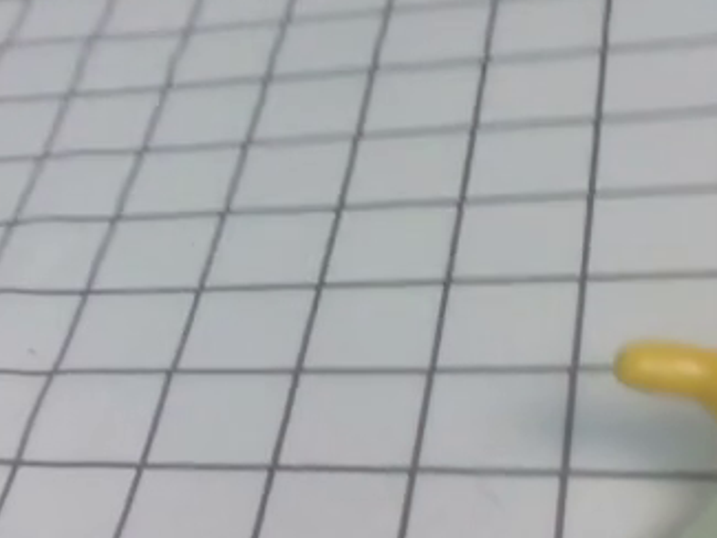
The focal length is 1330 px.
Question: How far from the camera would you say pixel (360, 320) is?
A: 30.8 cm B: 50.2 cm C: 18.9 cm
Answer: B

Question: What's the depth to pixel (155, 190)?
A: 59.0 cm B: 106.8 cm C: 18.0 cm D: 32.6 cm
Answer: A

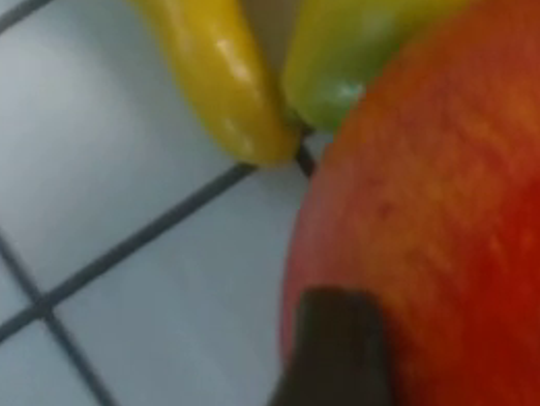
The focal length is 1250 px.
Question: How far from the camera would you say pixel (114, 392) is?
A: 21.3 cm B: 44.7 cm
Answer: A

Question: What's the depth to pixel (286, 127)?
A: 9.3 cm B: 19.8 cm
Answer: B

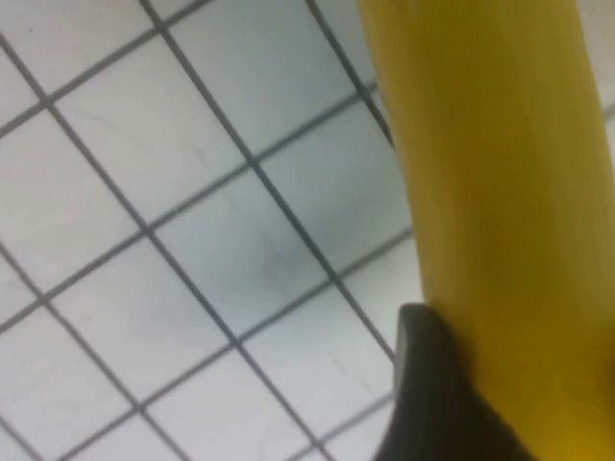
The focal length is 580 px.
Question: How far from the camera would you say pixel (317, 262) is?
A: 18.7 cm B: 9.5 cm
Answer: A

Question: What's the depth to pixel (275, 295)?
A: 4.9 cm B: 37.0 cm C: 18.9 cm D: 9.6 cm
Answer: C

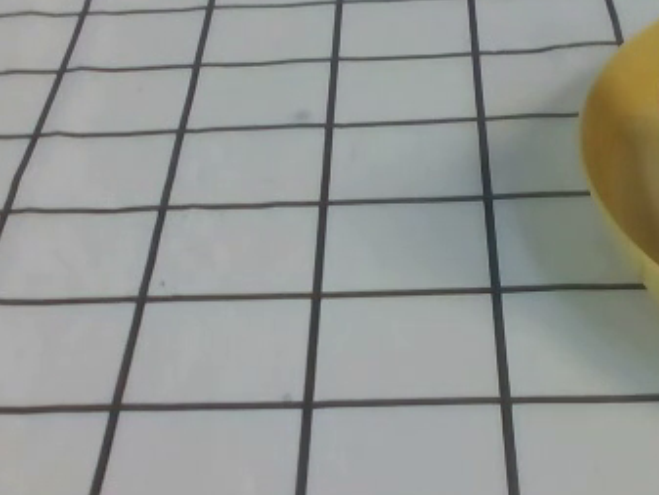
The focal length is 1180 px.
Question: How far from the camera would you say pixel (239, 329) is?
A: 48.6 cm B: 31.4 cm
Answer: B

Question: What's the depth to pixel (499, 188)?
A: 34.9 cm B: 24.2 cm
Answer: A

